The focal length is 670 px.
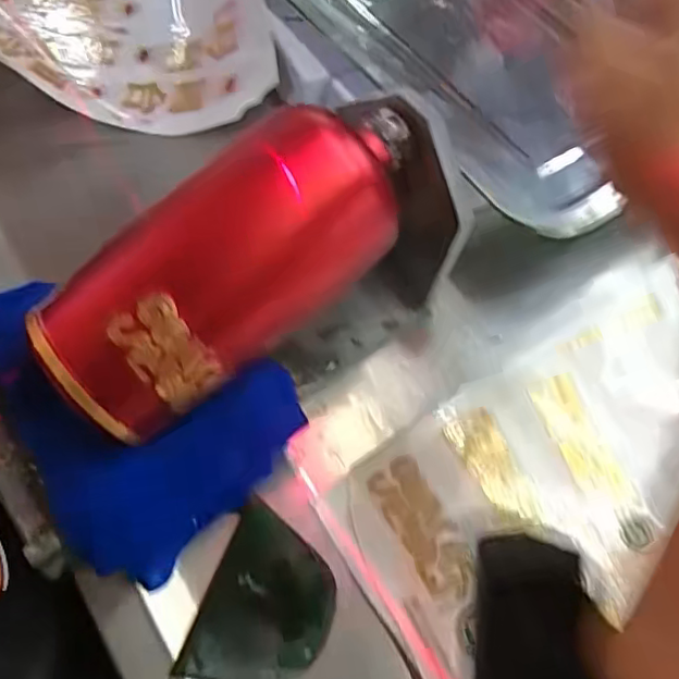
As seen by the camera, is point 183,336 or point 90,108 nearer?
point 183,336

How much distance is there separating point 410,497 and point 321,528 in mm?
47

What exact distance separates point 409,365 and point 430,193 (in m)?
0.106

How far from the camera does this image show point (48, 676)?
275 millimetres

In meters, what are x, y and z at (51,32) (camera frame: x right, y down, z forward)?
(-0.223, -0.238, 0.491)

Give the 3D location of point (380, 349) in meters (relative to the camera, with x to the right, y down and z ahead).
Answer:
(0.023, 0.005, 0.386)

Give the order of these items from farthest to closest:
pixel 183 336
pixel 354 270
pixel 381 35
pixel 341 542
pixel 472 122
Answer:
pixel 381 35 > pixel 472 122 > pixel 341 542 > pixel 354 270 > pixel 183 336

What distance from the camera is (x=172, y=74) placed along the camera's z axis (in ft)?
1.537

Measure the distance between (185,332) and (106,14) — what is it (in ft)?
1.179

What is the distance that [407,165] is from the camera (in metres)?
0.321

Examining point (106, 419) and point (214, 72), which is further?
point (214, 72)

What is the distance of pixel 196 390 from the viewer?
28.2cm

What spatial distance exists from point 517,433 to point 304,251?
0.505 ft

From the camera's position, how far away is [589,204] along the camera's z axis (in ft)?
1.191

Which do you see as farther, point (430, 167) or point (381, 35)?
point (381, 35)

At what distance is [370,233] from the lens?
0.303 meters

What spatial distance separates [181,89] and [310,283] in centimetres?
24.2

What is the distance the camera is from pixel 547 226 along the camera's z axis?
366 mm

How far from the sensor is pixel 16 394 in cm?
32.3

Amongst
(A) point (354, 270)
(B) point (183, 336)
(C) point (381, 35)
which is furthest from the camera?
(C) point (381, 35)

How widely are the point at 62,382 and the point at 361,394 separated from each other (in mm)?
171

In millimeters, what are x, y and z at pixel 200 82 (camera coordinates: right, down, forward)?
(-98, -183, 457)

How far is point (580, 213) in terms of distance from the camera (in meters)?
0.365
